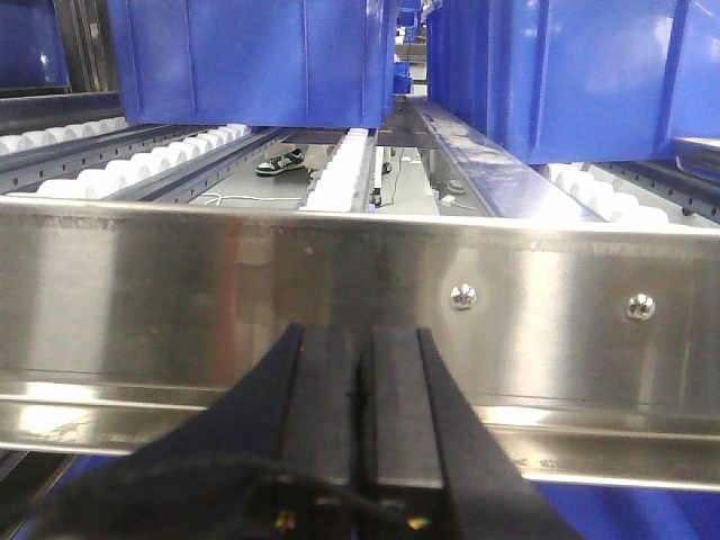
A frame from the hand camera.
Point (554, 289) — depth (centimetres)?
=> 18.9 centimetres.
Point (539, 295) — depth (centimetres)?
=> 18.9 centimetres.
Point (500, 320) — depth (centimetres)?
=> 19.3 centimetres.
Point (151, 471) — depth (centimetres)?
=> 6.3 centimetres.
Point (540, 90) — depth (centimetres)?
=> 44.2 centimetres.
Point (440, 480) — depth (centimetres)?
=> 7.1 centimetres.
